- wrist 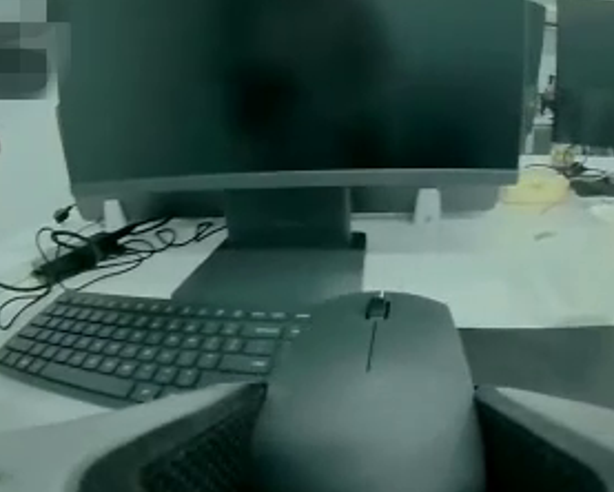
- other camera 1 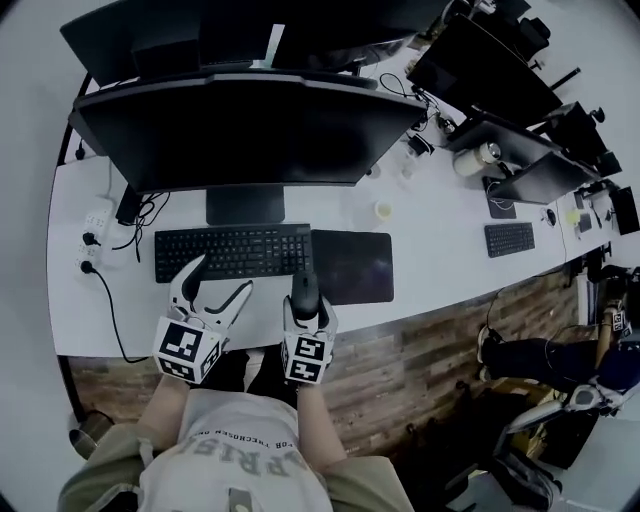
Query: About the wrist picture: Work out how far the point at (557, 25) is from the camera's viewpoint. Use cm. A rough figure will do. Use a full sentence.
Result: The distance between the lens and the point at (557, 25) is 55 cm.
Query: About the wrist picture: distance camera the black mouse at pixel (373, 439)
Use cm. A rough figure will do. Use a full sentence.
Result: The depth of the black mouse at pixel (373, 439) is 8 cm.
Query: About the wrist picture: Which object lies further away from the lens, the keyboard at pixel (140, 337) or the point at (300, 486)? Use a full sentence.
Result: Comparing the point at (300, 486) and the keyboard at pixel (140, 337), the more distant object is the keyboard at pixel (140, 337).
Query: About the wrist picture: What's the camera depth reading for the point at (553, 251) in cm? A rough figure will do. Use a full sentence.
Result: The estimated depth of the point at (553, 251) from the camera is 38 cm.
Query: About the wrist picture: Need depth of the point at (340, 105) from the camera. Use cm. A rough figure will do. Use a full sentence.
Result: From the look of it, the point at (340, 105) is 30 cm from the camera.
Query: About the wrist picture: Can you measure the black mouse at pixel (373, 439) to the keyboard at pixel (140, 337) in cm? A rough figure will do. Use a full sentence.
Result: From the black mouse at pixel (373, 439) to the keyboard at pixel (140, 337) it is 27 cm.
